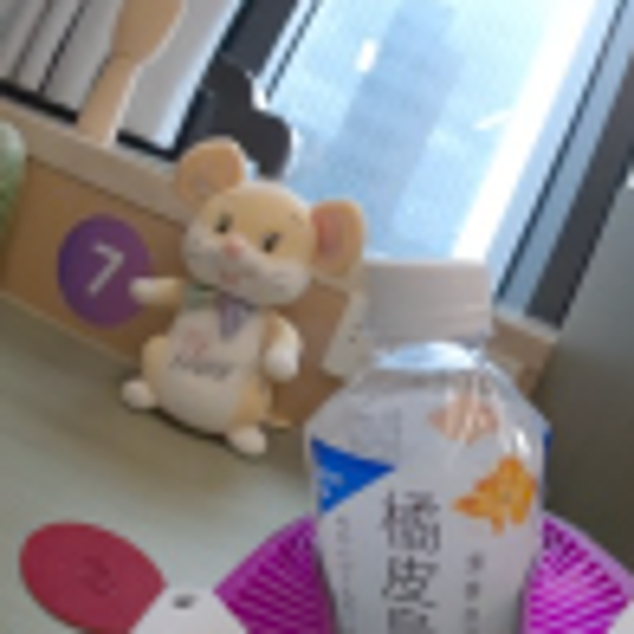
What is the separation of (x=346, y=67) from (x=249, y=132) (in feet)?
2.153

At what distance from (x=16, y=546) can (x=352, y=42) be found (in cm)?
116.9

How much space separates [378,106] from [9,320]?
0.920 meters

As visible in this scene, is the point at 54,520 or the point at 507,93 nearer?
the point at 54,520

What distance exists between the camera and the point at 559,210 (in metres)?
1.139

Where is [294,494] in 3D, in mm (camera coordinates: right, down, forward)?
(-24, 158, 488)

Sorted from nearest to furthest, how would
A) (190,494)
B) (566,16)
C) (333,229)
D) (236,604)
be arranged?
(236,604) → (190,494) → (333,229) → (566,16)

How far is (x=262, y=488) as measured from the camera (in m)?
0.476

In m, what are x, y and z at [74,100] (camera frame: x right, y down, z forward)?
(-0.413, -0.341, 0.820)

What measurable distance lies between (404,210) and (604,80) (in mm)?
572

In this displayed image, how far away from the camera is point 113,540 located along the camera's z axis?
1.059ft

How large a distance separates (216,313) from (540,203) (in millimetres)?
990

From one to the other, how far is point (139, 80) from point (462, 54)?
0.730 m

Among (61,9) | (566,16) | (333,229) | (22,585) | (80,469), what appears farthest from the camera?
(566,16)

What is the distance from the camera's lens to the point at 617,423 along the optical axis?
437mm

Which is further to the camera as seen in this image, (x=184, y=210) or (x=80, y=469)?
(x=184, y=210)

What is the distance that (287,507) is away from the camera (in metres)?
0.459

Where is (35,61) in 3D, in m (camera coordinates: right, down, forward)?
(-0.487, -0.404, 0.782)

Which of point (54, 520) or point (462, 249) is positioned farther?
point (462, 249)

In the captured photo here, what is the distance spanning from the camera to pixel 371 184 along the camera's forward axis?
123.1cm

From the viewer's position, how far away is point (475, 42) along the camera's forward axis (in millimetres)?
1159

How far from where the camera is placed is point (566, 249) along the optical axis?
111.6cm

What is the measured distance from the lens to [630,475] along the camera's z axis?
39.4cm
